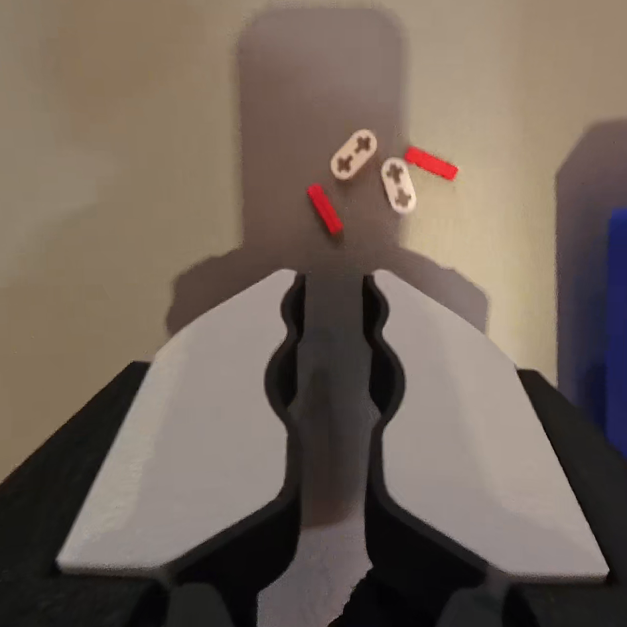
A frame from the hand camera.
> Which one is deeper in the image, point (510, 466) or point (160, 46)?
point (160, 46)
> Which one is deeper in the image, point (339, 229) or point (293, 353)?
point (339, 229)
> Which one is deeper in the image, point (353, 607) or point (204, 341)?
point (353, 607)
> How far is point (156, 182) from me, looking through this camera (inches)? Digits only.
6.6
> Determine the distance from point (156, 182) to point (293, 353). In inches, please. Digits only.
3.6
